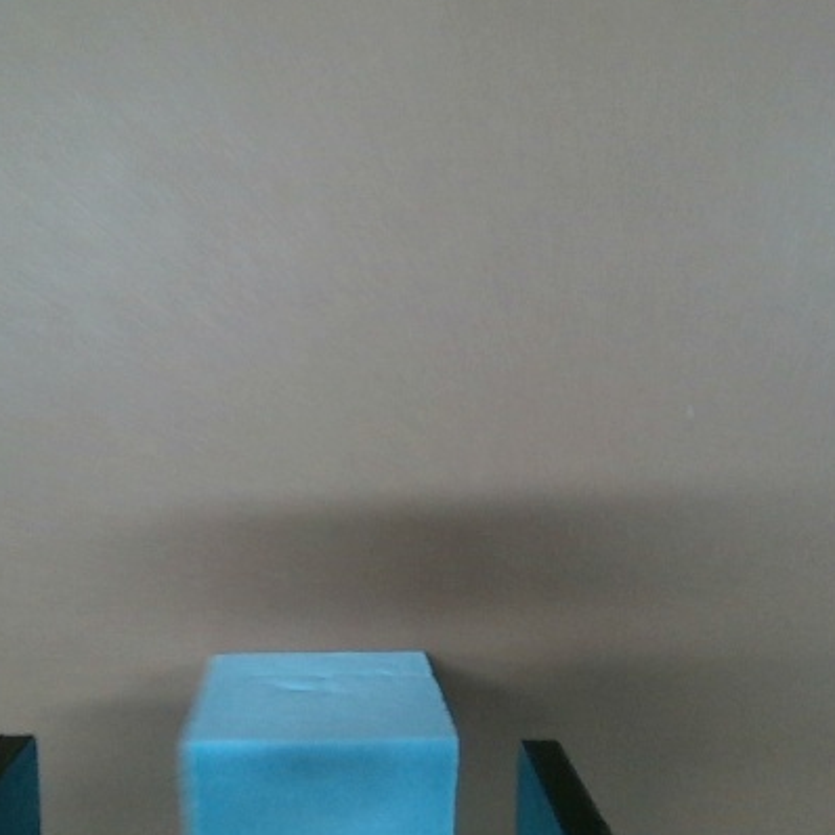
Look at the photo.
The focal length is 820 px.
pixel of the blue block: (317, 796)
